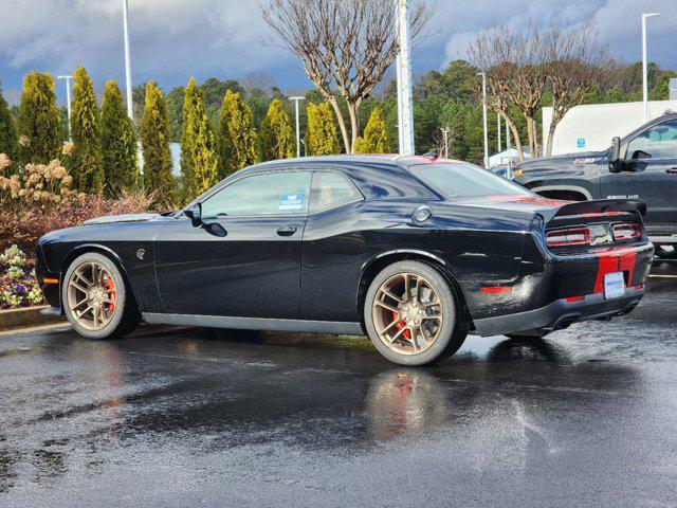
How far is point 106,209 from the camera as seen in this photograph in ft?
48.3

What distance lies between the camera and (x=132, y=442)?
211 inches

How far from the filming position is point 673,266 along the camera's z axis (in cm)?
1432

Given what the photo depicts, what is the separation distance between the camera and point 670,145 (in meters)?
13.1

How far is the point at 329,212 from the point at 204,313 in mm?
1414

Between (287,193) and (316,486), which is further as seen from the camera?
(287,193)

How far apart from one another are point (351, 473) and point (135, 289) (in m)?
4.44

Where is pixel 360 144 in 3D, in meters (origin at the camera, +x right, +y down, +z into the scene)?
(0.66, -3.35, 31.09)

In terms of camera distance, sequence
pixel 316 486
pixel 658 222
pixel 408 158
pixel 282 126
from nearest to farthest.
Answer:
pixel 316 486, pixel 408 158, pixel 658 222, pixel 282 126

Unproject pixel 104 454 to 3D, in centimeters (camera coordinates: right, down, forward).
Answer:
(-119, 101, 514)

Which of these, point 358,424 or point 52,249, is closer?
point 358,424

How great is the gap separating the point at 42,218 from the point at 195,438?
8.23 m

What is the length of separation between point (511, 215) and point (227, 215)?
2.47 metres

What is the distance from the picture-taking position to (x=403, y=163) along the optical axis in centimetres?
785

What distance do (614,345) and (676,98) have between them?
221 ft

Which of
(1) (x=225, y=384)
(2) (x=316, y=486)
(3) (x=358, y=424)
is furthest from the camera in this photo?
(1) (x=225, y=384)

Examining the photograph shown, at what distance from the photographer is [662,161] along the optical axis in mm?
13070

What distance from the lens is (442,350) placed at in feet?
23.5

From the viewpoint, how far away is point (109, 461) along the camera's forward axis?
5.00m

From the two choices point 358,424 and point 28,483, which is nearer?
point 28,483

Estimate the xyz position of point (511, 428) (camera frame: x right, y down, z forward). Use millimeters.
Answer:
(928, 934, 5449)

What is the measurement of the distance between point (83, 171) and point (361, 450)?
15.6 meters

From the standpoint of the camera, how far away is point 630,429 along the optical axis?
537cm
